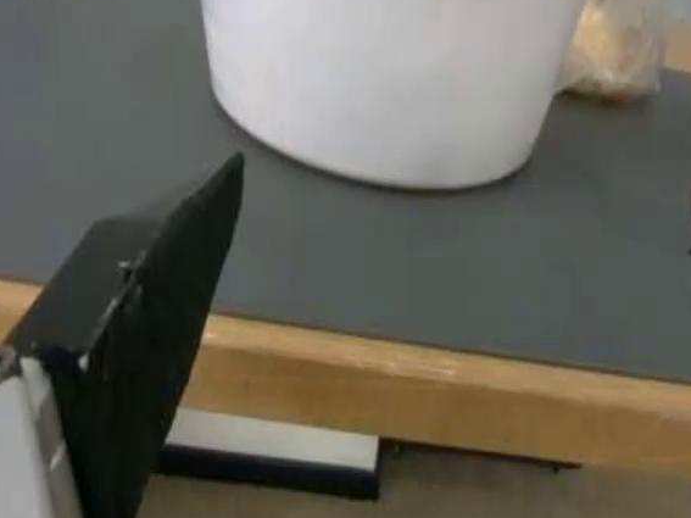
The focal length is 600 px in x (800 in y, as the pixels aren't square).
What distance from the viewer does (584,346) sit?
22.3 centimetres

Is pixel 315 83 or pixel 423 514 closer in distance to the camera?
pixel 315 83

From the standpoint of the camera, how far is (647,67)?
418 millimetres

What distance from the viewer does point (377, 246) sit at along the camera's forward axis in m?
0.254

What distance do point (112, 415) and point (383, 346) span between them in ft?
0.439

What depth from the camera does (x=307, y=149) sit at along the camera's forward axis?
283 mm

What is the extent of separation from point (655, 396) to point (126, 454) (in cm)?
19.2

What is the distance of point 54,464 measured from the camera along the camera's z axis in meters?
0.081

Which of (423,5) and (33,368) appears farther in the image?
(423,5)

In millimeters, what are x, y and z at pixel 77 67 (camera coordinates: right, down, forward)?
(-146, -80, 340)

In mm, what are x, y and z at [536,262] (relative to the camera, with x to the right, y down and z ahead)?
(86, 1, 259)

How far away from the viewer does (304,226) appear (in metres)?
0.257

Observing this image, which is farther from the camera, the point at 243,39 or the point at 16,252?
the point at 243,39

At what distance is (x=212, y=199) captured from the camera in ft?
0.384

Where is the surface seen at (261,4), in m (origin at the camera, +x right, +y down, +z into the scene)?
(-0.036, -0.084, 0.259)

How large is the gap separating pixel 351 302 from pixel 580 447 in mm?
96

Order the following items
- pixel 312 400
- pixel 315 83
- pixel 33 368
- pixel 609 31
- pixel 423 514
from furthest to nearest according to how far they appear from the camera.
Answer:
pixel 423 514 > pixel 609 31 > pixel 315 83 > pixel 312 400 > pixel 33 368

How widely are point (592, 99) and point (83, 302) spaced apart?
0.424 meters

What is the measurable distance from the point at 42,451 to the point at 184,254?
3.6 cm

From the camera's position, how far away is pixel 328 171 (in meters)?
0.286

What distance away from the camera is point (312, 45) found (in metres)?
0.255

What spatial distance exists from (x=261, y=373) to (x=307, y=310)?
2.3 cm

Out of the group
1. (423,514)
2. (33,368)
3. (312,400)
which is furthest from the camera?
(423,514)
